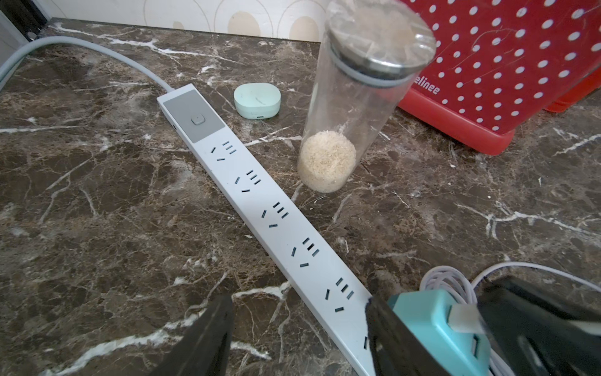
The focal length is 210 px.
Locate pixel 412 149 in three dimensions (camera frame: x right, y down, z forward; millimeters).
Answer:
(162, -50, 296)

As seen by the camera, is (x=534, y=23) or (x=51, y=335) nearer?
(x=51, y=335)

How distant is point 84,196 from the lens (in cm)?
20.9

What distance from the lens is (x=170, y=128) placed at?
0.844ft

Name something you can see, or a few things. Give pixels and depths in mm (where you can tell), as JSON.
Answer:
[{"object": "white cable", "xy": [437, 278]}, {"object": "mint case", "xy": [256, 100], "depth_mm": 261}, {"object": "teal adapter", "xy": [433, 322], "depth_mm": 115}, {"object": "power strip", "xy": [260, 212], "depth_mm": 195}]

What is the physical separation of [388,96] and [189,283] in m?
0.21

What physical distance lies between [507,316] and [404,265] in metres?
0.14

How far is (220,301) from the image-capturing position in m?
0.09

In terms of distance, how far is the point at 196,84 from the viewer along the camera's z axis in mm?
294

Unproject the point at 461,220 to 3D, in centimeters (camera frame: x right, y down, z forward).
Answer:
(20.0, 3.8, 25.7)

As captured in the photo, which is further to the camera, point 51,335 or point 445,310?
point 51,335

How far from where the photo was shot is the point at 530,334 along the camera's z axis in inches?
3.31

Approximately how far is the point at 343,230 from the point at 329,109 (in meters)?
0.13

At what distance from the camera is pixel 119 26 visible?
12.83 inches

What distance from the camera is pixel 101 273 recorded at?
0.18 metres

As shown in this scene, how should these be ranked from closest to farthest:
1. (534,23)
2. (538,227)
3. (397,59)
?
1. (397,59)
2. (534,23)
3. (538,227)

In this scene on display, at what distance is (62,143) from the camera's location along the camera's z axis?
0.754ft

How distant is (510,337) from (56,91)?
45.8cm
